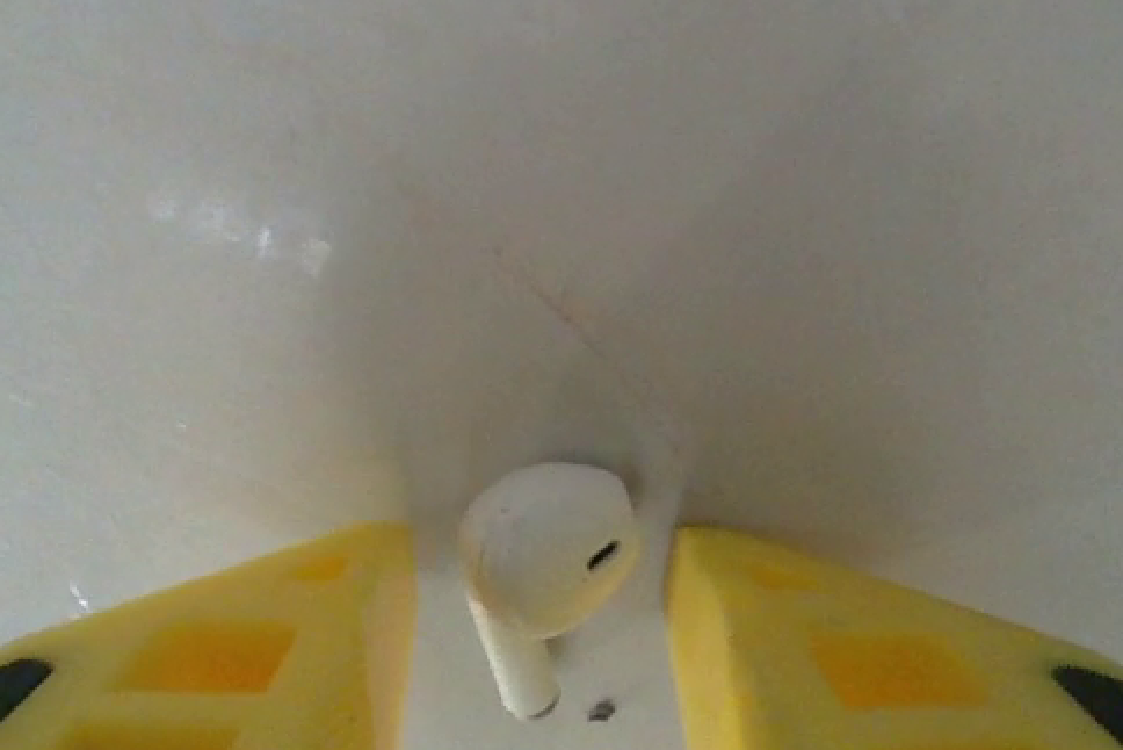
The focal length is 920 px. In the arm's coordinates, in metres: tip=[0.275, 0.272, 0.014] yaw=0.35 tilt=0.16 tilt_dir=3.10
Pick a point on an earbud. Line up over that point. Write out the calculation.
Earbud: pixel (544, 544)
Going straight down, the gripper lands at: (546, 567)
Gap right in the image: about 0.001 m
Gap up in the image: about 0.010 m
Image right, in the arm's axes = (cos(yaw), sin(yaw)) = (cos(0.35), sin(0.35)) = (0.939, 0.343)
Image up, in the arm's axes = (-sin(yaw), cos(yaw)) = (-0.343, 0.939)
Move = gap right * image right + gap up * image up = 0.001 * (0.939, 0.343) + 0.010 * (-0.343, 0.939) = (-0.002, 0.010) m
Goal = tip + move = (0.275, 0.272) + (-0.002, 0.010) = (0.273, 0.282) m
Distance to move = sqrt((-0.002)^2 + 0.010^2) = 0.010 m
Lined up before moving (within 0.02 m)? 0.010 < 0.02, so yes
